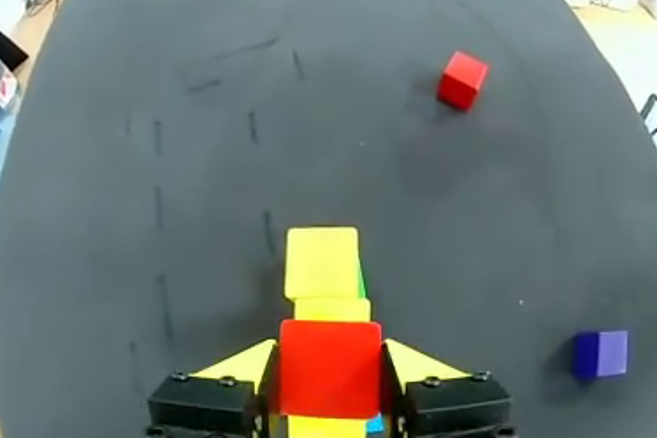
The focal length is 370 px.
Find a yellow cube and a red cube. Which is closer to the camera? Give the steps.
Yellow cube: at (320, 268), depth ≈ 15.2 cm
Red cube: at (464, 74), depth ≈ 26.0 cm
Comparison: 15.2 < 26.0
Closer to the camera: yellow cube
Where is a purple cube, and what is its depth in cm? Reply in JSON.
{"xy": [601, 350], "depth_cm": 17.9}
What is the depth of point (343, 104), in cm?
29.0
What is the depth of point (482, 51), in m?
0.31
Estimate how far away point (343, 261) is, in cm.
15.3
